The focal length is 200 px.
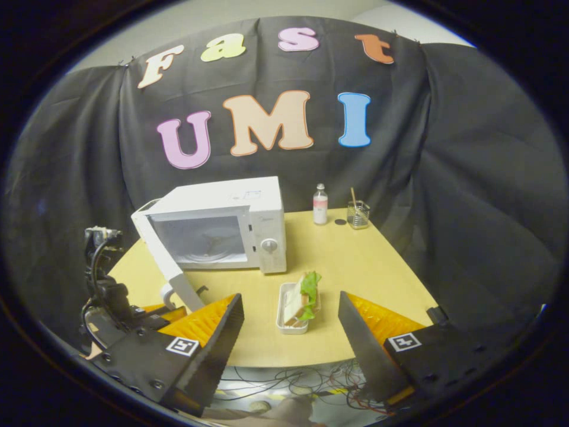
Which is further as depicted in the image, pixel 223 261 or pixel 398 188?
pixel 398 188

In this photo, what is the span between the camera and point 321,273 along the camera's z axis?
55.0 centimetres

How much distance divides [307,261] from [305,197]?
0.40m

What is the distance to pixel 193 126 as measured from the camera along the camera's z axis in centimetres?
70.9

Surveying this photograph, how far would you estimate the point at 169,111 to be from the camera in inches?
25.89

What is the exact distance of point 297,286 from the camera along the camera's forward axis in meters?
0.40

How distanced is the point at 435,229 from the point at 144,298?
131.0 cm

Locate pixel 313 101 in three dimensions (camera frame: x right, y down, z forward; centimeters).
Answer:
(11.9, -54.1, 67.0)

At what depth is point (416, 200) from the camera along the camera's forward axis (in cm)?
85.9

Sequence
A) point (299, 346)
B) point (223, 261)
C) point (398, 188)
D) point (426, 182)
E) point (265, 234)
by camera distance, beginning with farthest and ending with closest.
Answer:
point (398, 188) → point (426, 182) → point (223, 261) → point (265, 234) → point (299, 346)

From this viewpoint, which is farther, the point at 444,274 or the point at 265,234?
the point at 444,274

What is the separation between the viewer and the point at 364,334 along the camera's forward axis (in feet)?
0.26

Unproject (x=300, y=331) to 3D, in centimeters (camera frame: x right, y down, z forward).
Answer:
(3.3, 29.3, 34.1)

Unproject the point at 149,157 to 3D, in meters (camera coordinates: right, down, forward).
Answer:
(-0.707, -0.337, 0.759)

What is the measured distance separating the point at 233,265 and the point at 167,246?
24.4cm

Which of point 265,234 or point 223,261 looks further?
point 223,261

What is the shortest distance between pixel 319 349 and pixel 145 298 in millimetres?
552

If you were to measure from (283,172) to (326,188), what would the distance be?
0.22 meters

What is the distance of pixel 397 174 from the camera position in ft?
2.75

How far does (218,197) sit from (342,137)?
1.965 ft

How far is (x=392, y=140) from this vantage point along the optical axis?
736mm

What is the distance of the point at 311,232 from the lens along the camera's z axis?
2.509 ft

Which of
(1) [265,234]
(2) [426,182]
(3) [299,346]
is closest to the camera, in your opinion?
(3) [299,346]
